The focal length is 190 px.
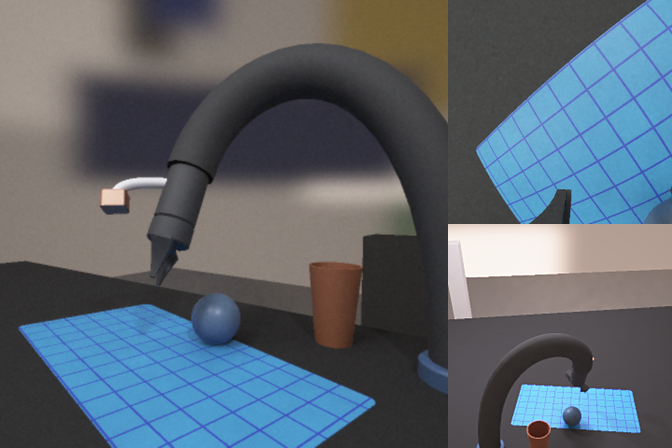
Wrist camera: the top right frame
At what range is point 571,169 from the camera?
0.208 meters

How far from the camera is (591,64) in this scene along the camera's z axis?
18.2 cm

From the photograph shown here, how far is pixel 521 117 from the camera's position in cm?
23.2

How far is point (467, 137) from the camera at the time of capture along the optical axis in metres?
0.298

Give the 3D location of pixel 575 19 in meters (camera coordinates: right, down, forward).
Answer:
(0.015, -0.099, 0.186)

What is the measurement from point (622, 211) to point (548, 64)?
188mm

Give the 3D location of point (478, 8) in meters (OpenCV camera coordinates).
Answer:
(-0.142, -0.167, 0.260)

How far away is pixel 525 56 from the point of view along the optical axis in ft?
0.724

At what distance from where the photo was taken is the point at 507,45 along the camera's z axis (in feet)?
0.765

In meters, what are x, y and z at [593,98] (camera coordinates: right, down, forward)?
(0.034, -0.013, 0.186)

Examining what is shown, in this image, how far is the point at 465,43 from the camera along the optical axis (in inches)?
11.01

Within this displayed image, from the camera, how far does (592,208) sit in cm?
20.2

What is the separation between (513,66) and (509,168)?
0.139 m

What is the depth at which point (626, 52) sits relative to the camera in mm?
165
